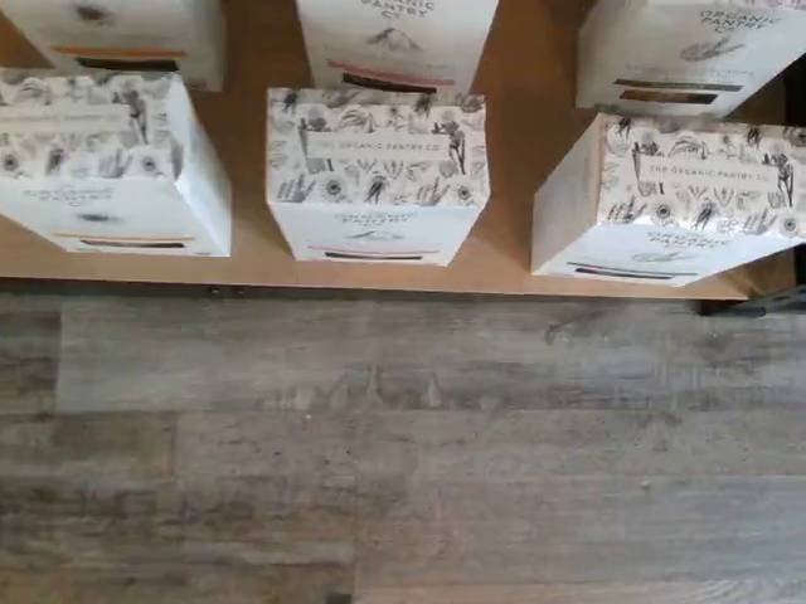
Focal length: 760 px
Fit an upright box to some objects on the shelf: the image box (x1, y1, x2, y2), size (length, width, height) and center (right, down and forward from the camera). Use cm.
- white patterned box: [267, 88, 490, 266], [11.9, 6.5, 18.8], [-1.7, -6.8, 50.3] cm

